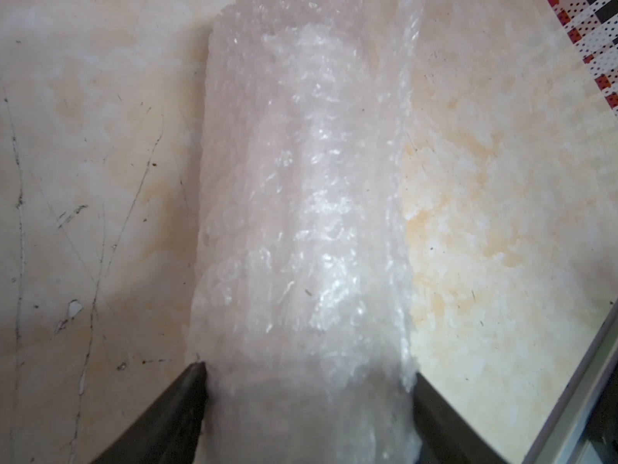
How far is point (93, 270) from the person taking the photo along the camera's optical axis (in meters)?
0.130

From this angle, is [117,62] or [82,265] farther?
[117,62]

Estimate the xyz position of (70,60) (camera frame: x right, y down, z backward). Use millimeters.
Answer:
(-139, -93, -144)

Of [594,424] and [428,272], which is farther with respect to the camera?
[594,424]

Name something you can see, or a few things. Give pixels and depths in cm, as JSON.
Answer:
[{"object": "long tube", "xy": [304, 181], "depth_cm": 8.7}]

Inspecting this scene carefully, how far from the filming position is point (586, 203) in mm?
311

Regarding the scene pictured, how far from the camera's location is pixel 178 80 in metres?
0.164

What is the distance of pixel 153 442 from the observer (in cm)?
6.2

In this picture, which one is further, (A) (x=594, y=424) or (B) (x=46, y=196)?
(A) (x=594, y=424)

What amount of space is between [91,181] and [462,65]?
344 millimetres

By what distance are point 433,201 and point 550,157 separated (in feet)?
0.634

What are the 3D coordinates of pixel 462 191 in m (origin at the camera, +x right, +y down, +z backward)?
(0.136, -0.034, -0.239)

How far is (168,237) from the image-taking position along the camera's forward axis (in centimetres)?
14.5

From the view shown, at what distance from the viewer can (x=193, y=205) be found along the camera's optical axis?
0.153 meters

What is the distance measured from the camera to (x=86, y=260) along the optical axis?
129mm

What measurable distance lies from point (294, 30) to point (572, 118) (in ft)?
1.367

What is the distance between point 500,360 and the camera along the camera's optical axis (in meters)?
0.216

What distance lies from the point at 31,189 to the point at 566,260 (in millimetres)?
427
